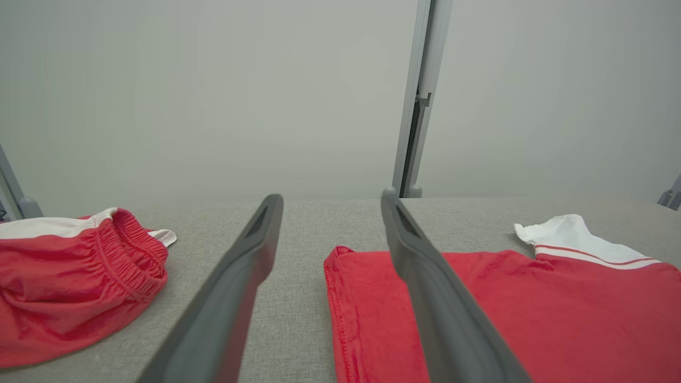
Please tell me whether pixel (55, 106) or the shirt at (532, 298) is farther from the camera. It's pixel (55, 106).
depth from camera for pixel (153, 71) Pixel (153, 71) sits about 561 millimeters away.
Judging by depth only, is pixel (297, 252) nearer to the viewer than pixel (575, 75)? Yes
Tell me the distance from the viewpoint to pixel (217, 190). The camera is 701 millimeters from pixel (217, 190).
How much farther off is pixel (580, 176) than pixel (217, 68)? Approximately 242 millimeters.
How far is the shirt at (532, 298) to pixel (217, 68)? Around 681 millimeters, point to point.
